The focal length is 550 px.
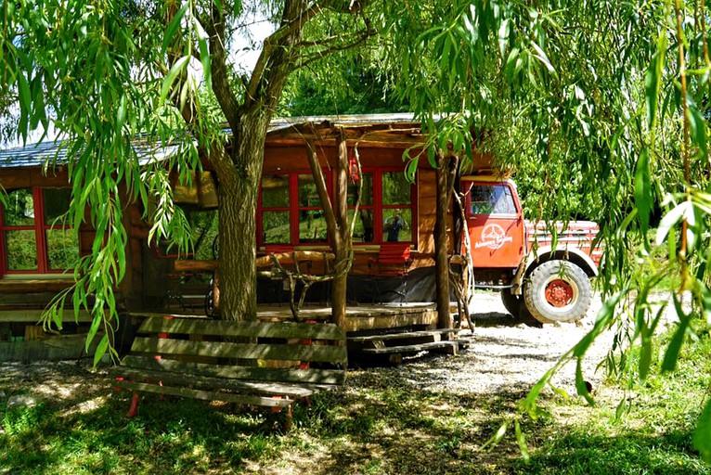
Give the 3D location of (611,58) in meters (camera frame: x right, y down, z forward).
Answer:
(1.55, -1.08, 3.33)

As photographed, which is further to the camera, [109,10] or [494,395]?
[494,395]

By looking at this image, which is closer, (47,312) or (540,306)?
(47,312)

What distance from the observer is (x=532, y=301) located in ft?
31.3

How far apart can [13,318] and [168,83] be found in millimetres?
8263

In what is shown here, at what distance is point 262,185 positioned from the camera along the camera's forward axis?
831 cm

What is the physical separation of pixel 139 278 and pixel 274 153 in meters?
2.80

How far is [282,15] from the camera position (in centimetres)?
577

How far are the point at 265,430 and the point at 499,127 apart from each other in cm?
380

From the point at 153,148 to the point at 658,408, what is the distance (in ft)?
15.8

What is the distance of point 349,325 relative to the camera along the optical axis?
6.96 metres

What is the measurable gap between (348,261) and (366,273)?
209 cm

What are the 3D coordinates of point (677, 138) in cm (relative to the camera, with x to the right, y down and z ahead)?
(192, -59, 329)

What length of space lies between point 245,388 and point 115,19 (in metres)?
3.24

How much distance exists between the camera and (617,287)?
3227mm

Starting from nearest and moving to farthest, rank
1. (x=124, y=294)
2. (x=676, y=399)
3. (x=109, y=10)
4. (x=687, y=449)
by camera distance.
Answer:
(x=109, y=10), (x=687, y=449), (x=676, y=399), (x=124, y=294)

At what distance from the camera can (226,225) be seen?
5.40 metres

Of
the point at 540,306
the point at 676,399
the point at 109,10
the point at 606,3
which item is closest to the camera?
the point at 109,10

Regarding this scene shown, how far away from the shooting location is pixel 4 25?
7.50 ft

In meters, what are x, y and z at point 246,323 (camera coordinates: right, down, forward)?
(-1.05, 0.83, 5.32)

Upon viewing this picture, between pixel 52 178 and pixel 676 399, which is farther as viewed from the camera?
pixel 52 178

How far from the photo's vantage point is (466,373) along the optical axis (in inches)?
267

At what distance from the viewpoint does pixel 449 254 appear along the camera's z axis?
850 cm
